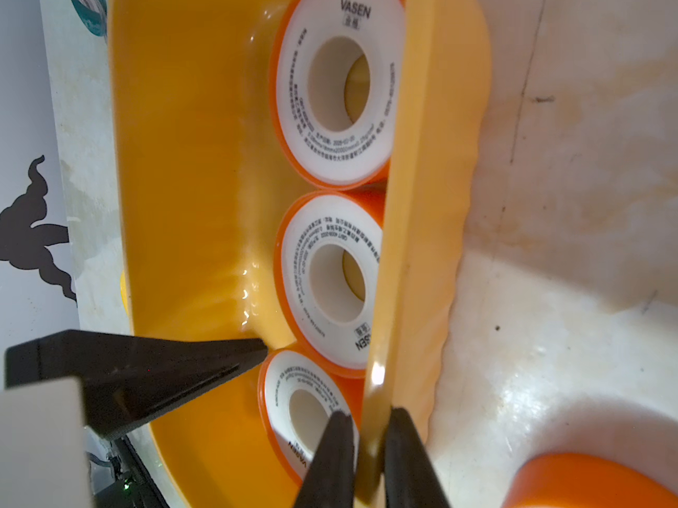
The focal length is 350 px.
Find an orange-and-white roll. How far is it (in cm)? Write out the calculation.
Pixel: (326, 265)
Edge pixels: (317, 363), (333, 191)
Apparent size = √((333 − 317)² + (363 − 191)²) = 173 px
Real size ≈ 7.2 cm
Depth = focal length × real size ÷ apparent size = 350 × 7.2 ÷ 173 = 14.6 cm
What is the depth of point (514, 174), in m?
0.118
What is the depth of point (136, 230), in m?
0.183
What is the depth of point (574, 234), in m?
0.110
